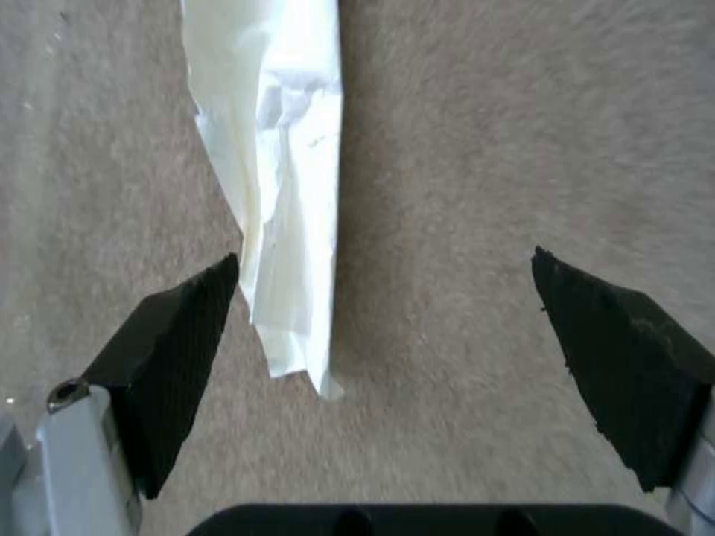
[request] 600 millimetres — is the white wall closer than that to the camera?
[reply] I don't see a white wall.
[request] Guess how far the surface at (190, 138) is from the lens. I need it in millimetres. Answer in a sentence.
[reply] The surface at (190, 138) sits about 262 millimetres away.
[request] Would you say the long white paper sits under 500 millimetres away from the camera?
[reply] yes
